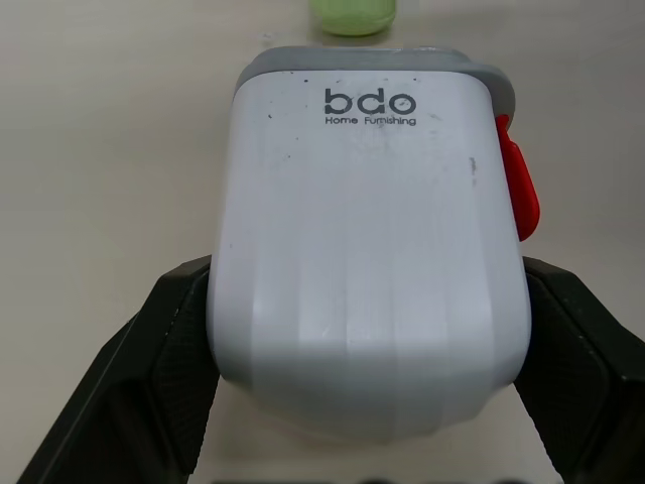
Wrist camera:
The depth of the white soap case at (369, 243) is 0.072 m.
Straight-line distance, the surface at (552, 430) to the white soap case at (369, 243): 0.047 m.
The distance from the camera to the surface at (412, 252) is 0.071 m.
The surface at (439, 351) lies at roughly 0.064 m from the camera.
